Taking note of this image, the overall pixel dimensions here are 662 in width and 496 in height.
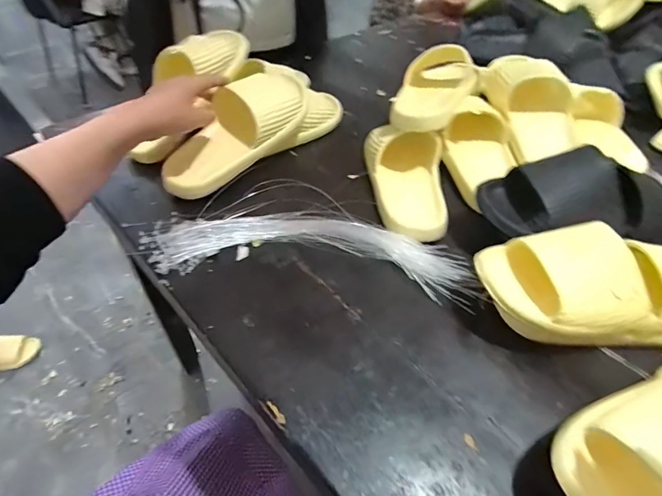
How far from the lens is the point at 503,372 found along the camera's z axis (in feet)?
1.231

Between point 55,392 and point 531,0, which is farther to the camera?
point 55,392

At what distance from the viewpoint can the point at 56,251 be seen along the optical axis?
65.64 inches

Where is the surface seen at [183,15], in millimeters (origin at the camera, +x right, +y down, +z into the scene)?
(-292, -461, 756)

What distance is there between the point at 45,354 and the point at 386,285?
4.577ft

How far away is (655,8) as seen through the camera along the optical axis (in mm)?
887

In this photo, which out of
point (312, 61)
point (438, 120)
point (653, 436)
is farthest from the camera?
point (312, 61)

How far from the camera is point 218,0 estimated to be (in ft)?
2.418

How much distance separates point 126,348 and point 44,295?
48.1cm

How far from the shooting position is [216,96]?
529 millimetres

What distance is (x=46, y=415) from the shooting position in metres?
1.153

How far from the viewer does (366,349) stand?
1.244ft

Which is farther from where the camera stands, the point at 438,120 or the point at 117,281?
the point at 117,281

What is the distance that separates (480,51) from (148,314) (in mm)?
1345

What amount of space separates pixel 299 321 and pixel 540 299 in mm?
231

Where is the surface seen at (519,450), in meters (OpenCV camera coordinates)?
(0.157, 0.169, 0.329)

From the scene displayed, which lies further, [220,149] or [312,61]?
[312,61]

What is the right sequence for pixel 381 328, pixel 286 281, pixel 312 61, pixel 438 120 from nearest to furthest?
pixel 381 328 → pixel 286 281 → pixel 438 120 → pixel 312 61

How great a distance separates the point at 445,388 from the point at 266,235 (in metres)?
0.259

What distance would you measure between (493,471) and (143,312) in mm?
1458

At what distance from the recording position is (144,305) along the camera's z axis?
151.5 cm

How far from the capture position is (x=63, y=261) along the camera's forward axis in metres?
1.658

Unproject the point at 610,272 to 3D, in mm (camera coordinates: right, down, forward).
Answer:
(254, 23, 361)
